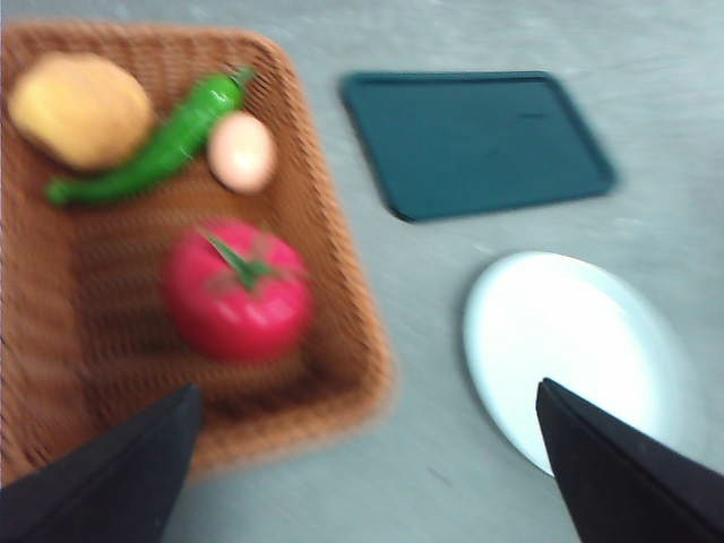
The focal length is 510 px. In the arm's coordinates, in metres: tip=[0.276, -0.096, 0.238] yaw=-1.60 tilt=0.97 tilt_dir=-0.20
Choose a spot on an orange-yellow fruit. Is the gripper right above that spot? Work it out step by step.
Orange-yellow fruit: at (82, 110)
Where the gripper would land: (284, 526)
Error right in the picture: about -0.144 m
Error up in the picture: about 0.202 m
Picture right, in the arm's axes = (cos(yaw), sin(yaw)) = (cos(-1.60), sin(-1.60)) = (-0.029, -1.000)
Picture up, in the arm's axes = (-sin(yaw), cos(yaw)) = (1.000, -0.029)
Move = error right * picture right + error up * picture up = -0.144 * (-0.029, -1.000) + 0.202 * (1.000, -0.029) = (0.206, 0.138) m
Target = tip + move = (0.276, -0.096) + (0.206, 0.138) = (0.482, 0.042) m
Length of the move = sqrt(0.206^2 + 0.138^2) = 0.248 m
Lined up (within 0.02 m)? 0.248 >= 0.02, so no
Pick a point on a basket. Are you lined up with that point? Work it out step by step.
Basket: at (328, 227)
Where the gripper would land: (284, 526)
Error right in the picture: about 0.006 m
Error up in the picture: about 0.164 m
Picture right, in the arm's axes = (cos(yaw), sin(yaw)) = (cos(-1.60), sin(-1.60)) = (-0.029, -1.000)
Picture up, in the arm's axes = (-sin(yaw), cos(yaw)) = (1.000, -0.029)
Move = error right * picture right + error up * picture up = 0.006 * (-0.029, -1.000) + 0.164 * (1.000, -0.029) = (0.164, -0.011) m
Target = tip + move = (0.276, -0.096) + (0.164, -0.011) = (0.440, -0.107) m
Length of the move = sqrt(0.164^2 + (-0.011)^2) = 0.164 m
Lined up (within 0.02 m)? 0.164 >= 0.02, so no
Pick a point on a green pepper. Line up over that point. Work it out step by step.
Green pepper: at (157, 147)
Where the gripper would land: (284, 526)
Error right in the picture: about -0.112 m
Error up in the picture: about 0.225 m
Picture right, in the arm's axes = (cos(yaw), sin(yaw)) = (cos(-1.60), sin(-1.60)) = (-0.029, -1.000)
Picture up, in the arm's axes = (-sin(yaw), cos(yaw)) = (1.000, -0.029)
Move = error right * picture right + error up * picture up = -0.112 * (-0.029, -1.000) + 0.225 * (1.000, -0.029) = (0.228, 0.105) m
Target = tip + move = (0.276, -0.096) + (0.228, 0.105) = (0.504, 0.009) m
Length of the move = sqrt(0.228^2 + 0.105^2) = 0.251 m
Lined up before moving (within 0.02 m)? 0.251 >= 0.02, so no
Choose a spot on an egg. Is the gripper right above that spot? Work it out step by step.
Egg: at (241, 151)
Where the gripper would land: (284, 526)
Error right in the picture: about -0.056 m
Error up in the picture: about 0.225 m
Picture right, in the arm's axes = (cos(yaw), sin(yaw)) = (cos(-1.60), sin(-1.60)) = (-0.029, -1.000)
Picture up, in the arm's axes = (-sin(yaw), cos(yaw)) = (1.000, -0.029)
Move = error right * picture right + error up * picture up = -0.056 * (-0.029, -1.000) + 0.225 * (1.000, -0.029) = (0.227, 0.049) m
Target = tip + move = (0.276, -0.096) + (0.227, 0.049) = (0.503, -0.047) m
Length of the move = sqrt(0.227^2 + 0.049^2) = 0.232 m
Lined up (within 0.02 m)? 0.232 >= 0.02, so no
